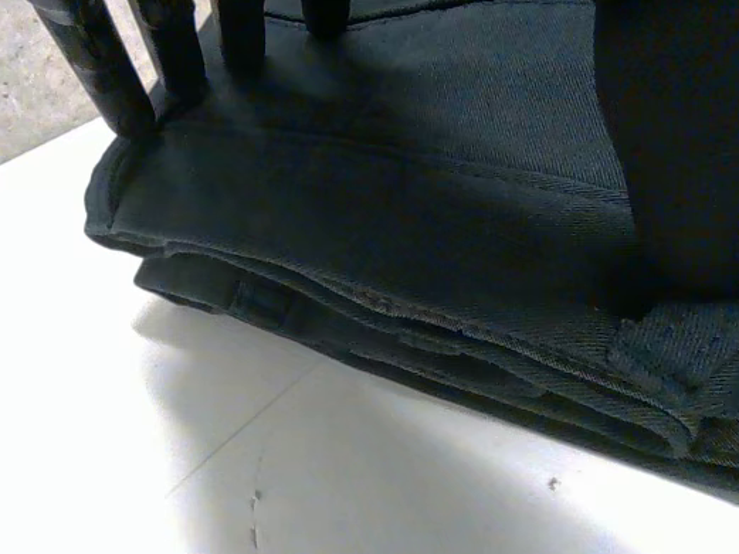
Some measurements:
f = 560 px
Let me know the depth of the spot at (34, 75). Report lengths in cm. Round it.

54 cm

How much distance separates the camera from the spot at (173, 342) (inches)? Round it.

12 in

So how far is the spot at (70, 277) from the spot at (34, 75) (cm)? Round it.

29 cm

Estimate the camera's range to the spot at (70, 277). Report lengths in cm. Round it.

38 cm

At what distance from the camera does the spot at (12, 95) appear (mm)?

530 mm

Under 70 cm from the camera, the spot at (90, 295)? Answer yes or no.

Yes

